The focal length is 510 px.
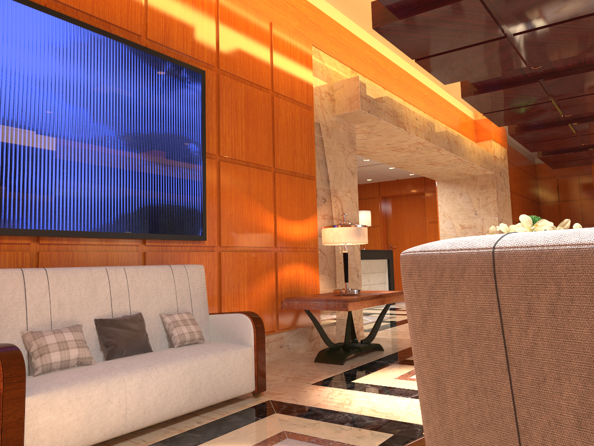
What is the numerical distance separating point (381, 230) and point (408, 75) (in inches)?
249

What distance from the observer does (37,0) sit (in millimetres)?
3283

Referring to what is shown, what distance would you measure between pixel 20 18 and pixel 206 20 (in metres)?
1.75

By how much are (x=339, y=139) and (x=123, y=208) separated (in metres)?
3.40

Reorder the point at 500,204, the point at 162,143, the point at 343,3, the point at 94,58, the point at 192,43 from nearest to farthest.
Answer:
the point at 94,58, the point at 162,143, the point at 192,43, the point at 343,3, the point at 500,204

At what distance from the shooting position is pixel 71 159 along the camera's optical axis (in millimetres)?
3319

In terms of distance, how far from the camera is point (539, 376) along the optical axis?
720 mm

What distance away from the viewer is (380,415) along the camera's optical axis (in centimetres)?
311

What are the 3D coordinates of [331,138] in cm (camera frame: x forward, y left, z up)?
(626, -42, 78)

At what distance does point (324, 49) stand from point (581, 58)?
3235 millimetres

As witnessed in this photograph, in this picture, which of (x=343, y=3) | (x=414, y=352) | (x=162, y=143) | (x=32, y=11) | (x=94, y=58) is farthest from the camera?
(x=343, y=3)

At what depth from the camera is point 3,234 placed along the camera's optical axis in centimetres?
293

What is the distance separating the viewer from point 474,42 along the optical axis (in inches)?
222

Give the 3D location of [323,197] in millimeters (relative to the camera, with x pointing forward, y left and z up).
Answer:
(5988, -307, 61)

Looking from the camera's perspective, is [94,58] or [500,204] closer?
[94,58]

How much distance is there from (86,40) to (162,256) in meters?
1.62

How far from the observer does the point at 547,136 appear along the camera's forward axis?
10159mm

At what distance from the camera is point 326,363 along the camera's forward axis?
4.74m

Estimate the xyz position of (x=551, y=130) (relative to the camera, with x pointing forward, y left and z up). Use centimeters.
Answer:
(969, -481, 136)

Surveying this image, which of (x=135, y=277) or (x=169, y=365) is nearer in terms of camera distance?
(x=169, y=365)

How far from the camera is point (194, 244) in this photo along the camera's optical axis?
13.8 feet

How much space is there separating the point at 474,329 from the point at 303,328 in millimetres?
4768
